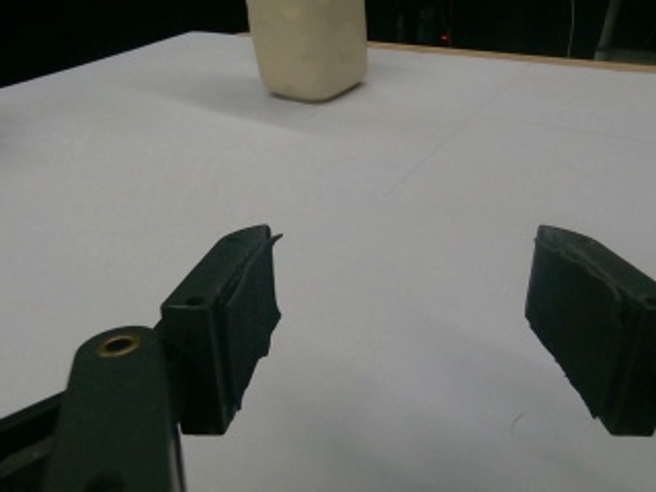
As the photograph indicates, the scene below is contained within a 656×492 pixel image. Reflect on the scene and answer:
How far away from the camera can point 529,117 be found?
12.51 inches

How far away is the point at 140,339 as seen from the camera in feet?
0.23

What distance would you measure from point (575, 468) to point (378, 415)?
0.197 feet

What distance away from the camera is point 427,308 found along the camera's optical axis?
0.589 ft

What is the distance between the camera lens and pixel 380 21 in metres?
1.65

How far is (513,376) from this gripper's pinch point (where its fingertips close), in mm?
71

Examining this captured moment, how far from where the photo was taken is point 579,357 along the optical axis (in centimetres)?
8.1

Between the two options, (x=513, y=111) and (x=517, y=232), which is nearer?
(x=517, y=232)

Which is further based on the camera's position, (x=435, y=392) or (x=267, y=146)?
(x=267, y=146)

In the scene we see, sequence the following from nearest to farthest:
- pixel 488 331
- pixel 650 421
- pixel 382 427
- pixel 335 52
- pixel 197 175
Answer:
1. pixel 650 421
2. pixel 382 427
3. pixel 488 331
4. pixel 197 175
5. pixel 335 52

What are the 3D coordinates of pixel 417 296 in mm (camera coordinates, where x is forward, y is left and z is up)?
(186, -38, -21)

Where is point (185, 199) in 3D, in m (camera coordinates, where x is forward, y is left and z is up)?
(0.275, 0.085, 0.028)

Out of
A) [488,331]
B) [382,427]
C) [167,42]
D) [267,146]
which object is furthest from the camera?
[167,42]

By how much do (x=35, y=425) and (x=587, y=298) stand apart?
90 millimetres

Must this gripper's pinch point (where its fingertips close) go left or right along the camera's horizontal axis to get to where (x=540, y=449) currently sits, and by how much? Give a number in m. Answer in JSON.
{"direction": "right", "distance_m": 0.045}

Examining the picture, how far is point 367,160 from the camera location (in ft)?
0.95

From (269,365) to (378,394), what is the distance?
42mm

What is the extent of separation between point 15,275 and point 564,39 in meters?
1.66

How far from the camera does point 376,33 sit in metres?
1.66

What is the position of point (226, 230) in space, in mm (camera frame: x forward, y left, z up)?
(243, 54, 8)

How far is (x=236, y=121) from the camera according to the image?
0.37m

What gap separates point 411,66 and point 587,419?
394 millimetres

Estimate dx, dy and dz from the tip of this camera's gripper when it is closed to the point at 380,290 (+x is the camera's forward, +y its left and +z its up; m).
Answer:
(0.081, -0.004, -0.013)

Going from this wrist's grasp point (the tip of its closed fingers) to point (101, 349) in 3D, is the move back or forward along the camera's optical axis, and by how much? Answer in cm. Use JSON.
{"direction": "back", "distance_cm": 4.3}

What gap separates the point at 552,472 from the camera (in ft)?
0.40

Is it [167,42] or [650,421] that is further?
[167,42]

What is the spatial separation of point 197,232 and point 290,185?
63 millimetres
